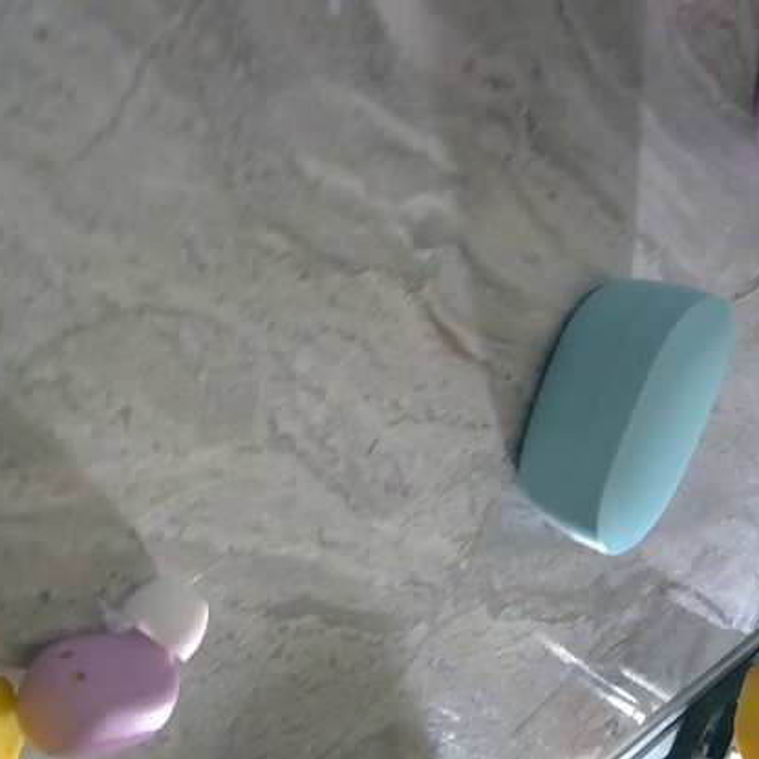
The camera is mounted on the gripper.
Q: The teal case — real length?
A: close to 56 millimetres
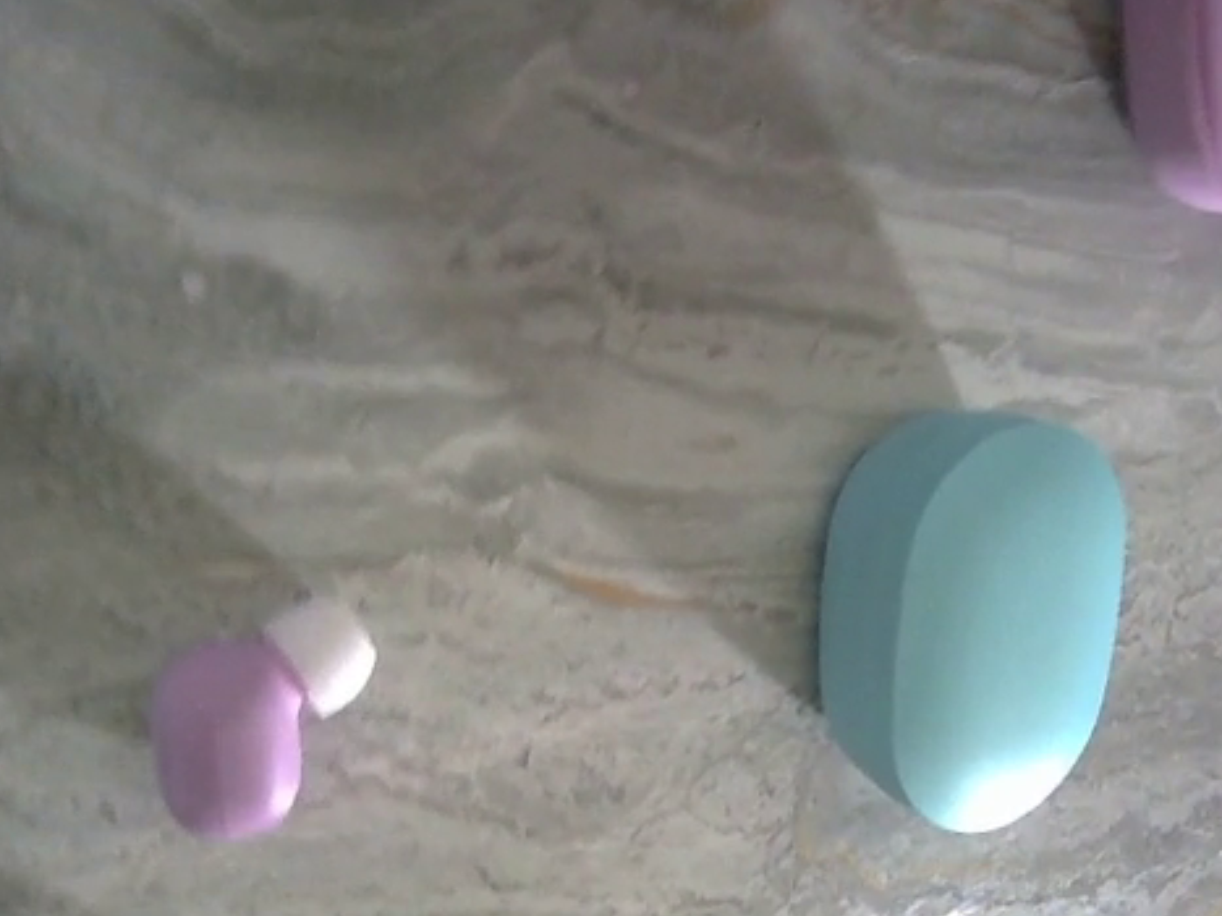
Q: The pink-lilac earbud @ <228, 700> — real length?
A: close to 27 millimetres
